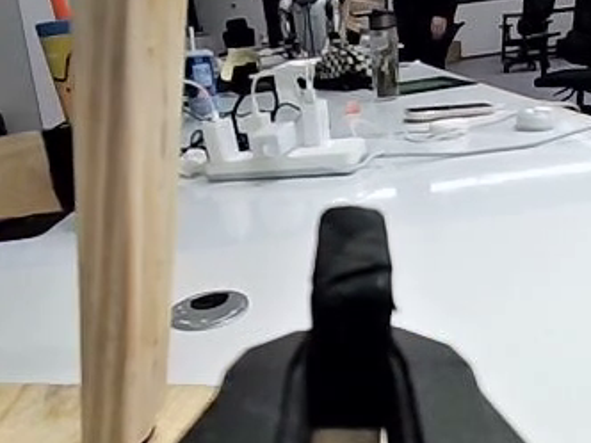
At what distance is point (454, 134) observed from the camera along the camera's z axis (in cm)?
72.8

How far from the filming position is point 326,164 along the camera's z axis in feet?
2.177

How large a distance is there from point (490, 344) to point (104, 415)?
0.610 feet

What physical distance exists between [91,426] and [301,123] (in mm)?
621

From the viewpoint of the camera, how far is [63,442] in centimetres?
20.5

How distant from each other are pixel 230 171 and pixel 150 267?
52.1 cm

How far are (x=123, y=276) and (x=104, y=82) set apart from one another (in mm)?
57

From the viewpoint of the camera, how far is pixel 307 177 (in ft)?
2.142

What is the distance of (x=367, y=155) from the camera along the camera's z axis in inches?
27.20

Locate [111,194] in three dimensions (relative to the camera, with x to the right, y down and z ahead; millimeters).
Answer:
(-54, -7, 168)

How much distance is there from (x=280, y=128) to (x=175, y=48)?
0.578 m

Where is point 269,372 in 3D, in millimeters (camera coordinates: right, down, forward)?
(-4, 23, 80)

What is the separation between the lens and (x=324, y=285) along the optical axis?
0.266ft

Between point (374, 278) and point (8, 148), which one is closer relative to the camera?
point (374, 278)

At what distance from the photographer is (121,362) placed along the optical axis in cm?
18.7

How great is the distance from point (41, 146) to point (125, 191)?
3.4 centimetres

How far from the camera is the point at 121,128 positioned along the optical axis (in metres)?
0.164

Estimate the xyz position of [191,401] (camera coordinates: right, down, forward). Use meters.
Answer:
(-0.047, 0.079, 0.233)

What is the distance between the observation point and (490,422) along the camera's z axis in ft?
0.209
